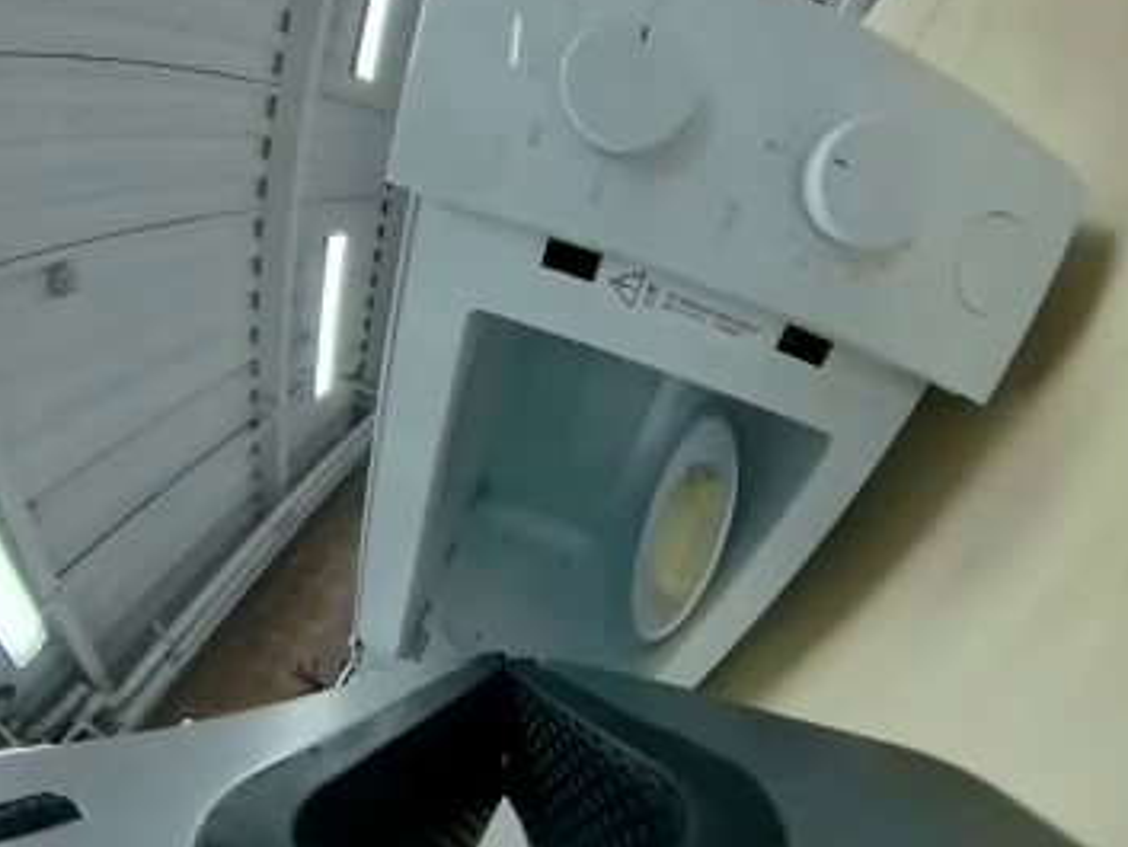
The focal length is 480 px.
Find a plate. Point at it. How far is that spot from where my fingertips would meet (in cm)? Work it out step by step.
Where the fingertips would meet: at (476, 636), depth: about 10.7 cm
Plate: at (688, 528), depth: about 30.2 cm
Forward = object depth - fingertip depth = 30.2 - 10.7 = 19.5 cm
Right of the fingertips: about 12.7 cm
Down from the fingertips: about 2.6 cm
Straight-line distance = sqrt(forward^2 + right^2 + down^2) = sqrt(19.5^2 + 12.7^2 + 2.6^2) = 23.4 cm
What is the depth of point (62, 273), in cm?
146.9
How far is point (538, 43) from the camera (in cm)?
12.7
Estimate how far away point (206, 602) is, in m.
2.488
